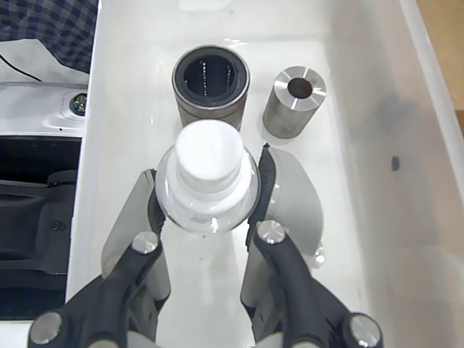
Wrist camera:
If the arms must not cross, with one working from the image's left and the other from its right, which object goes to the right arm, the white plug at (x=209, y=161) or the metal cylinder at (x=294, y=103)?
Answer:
the metal cylinder
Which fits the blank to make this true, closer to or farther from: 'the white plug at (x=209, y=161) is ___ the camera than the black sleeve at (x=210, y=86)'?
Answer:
closer to
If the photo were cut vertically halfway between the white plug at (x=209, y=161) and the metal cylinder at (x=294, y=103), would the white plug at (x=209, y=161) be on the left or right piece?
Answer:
left
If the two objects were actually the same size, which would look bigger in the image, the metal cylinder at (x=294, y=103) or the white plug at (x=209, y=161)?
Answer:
the white plug
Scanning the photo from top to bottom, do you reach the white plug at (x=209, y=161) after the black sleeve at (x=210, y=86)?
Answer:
yes
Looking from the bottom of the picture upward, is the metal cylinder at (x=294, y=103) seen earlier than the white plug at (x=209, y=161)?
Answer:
no
